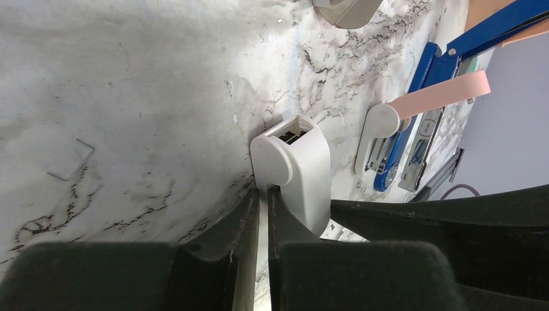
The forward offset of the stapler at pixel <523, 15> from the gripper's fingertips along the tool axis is 5.7 inches.
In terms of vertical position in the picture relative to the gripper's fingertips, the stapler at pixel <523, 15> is further up.
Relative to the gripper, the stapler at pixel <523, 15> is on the right.
